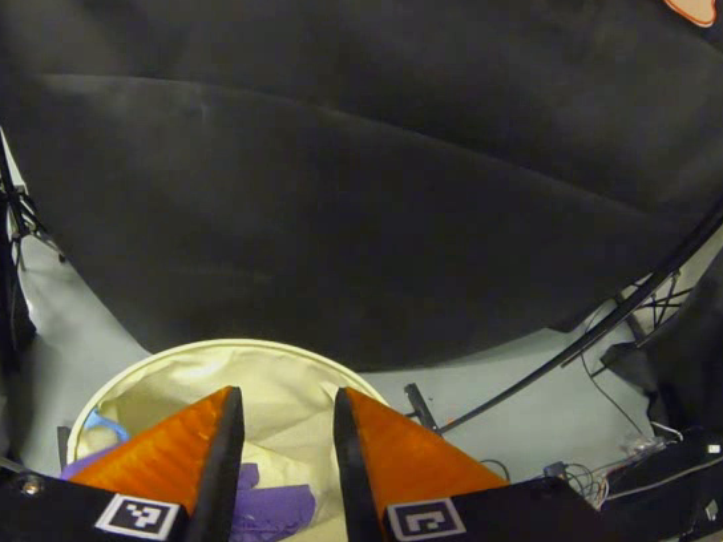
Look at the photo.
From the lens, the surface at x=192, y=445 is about 110 mm away.
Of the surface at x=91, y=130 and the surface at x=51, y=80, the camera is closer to the surface at x=51, y=80.
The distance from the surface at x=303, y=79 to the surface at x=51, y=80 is 247 mm.
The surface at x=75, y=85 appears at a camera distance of 294 mm.
